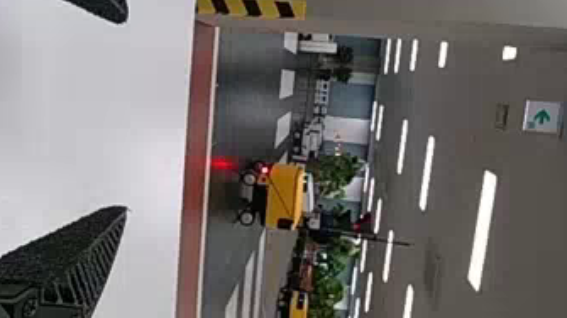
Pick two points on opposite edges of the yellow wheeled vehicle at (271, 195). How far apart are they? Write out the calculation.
True size ~ 74.2 cm
Opposite edges: (270, 227), (273, 164)
Size in pixels = sqrt((273 - 270)**2 + (227 - 164)**2) = 63 px
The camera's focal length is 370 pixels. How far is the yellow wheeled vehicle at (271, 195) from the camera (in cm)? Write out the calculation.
Depth = focal length * true size / size in pixels = 370 * 74.2 / 63 = 435.8 cm
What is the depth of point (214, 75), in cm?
322.1
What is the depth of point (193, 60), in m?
2.757
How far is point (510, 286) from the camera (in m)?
3.146
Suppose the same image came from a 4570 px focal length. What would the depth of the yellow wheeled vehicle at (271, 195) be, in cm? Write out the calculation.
Depth = focal length * true size / size in pixels = 4570 * 74.2 / 63 = 5382.4 cm
